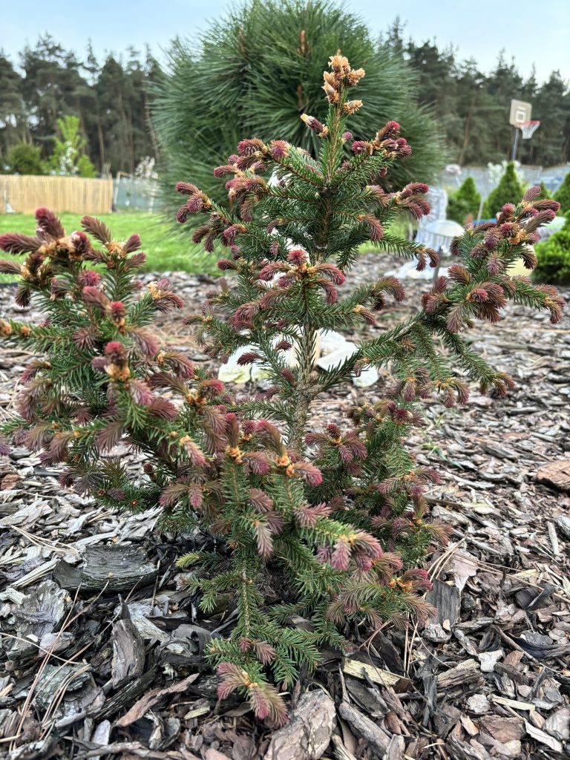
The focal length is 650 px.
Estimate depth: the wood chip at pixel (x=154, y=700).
51.2 centimeters

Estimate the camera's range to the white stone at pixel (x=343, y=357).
102.6 centimeters

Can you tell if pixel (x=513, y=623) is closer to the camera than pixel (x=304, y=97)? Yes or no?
yes

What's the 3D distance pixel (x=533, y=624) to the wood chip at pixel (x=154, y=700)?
34.7 centimeters

